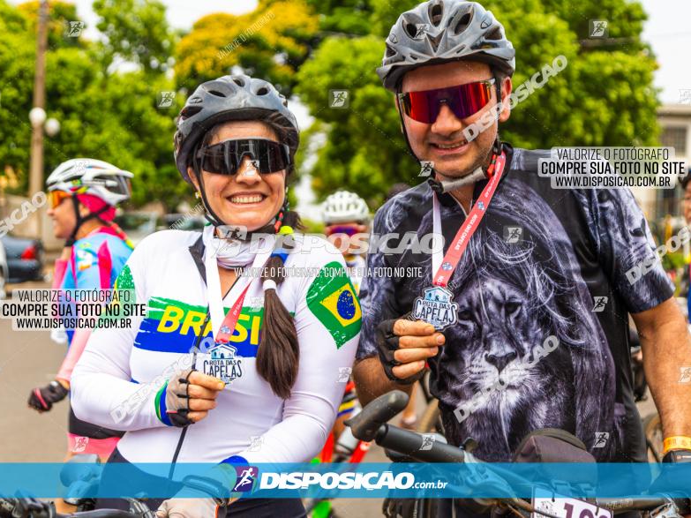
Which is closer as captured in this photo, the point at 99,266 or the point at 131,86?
the point at 99,266

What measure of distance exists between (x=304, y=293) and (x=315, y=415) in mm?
364

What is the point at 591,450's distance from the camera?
2110mm

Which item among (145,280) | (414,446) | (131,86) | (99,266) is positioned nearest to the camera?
(414,446)

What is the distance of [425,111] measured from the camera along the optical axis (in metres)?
2.24

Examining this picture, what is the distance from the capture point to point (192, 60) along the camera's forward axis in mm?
28915

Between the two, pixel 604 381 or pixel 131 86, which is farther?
pixel 131 86

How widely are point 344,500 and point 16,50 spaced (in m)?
16.1

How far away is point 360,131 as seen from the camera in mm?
20489

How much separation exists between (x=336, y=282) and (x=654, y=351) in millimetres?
946

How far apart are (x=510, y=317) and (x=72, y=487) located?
1430mm

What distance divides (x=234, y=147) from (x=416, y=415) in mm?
6181

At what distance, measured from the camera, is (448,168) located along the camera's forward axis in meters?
2.21

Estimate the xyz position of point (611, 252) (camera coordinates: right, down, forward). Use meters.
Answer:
(0.76, -0.02, 2.09)

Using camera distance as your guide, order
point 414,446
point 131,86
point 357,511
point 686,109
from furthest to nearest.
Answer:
point 686,109 > point 131,86 > point 357,511 > point 414,446

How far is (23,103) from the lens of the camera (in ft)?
61.1

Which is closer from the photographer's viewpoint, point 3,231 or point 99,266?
point 99,266

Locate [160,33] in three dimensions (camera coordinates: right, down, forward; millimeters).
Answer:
(-5483, -6683, 21592)

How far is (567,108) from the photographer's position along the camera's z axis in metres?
17.5

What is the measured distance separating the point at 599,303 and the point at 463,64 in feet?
2.69

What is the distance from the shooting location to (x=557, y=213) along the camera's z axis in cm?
214

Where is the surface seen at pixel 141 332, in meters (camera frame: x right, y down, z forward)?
(-0.60, 0.22, 2.16)

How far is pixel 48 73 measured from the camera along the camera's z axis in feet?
64.0
